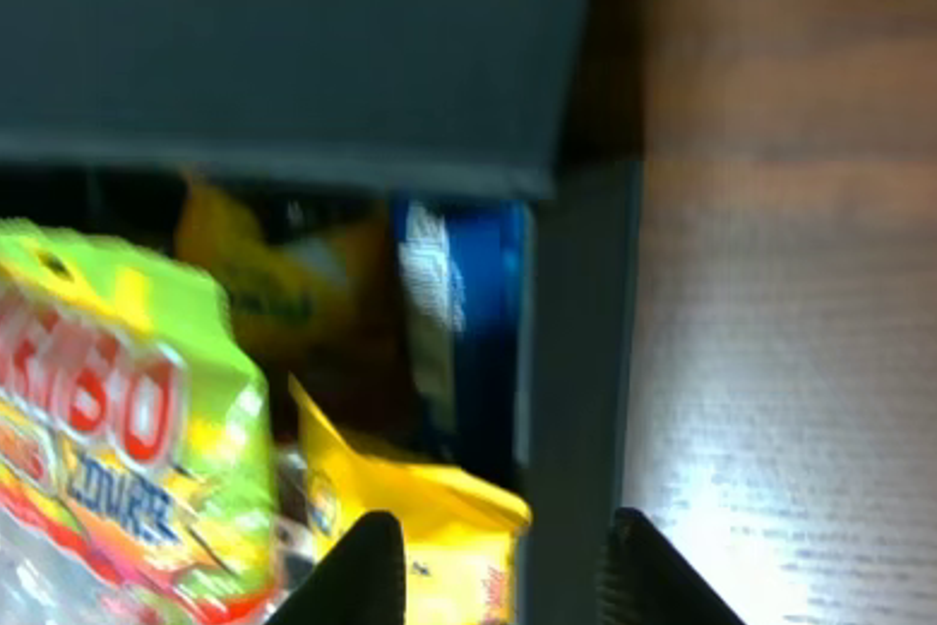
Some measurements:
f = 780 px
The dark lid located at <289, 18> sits 11.3 cm from the gripper's fingertips.
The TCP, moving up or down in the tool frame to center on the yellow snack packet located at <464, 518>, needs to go 3.7 cm down.
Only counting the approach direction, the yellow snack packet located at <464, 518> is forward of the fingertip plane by 5.1 cm.
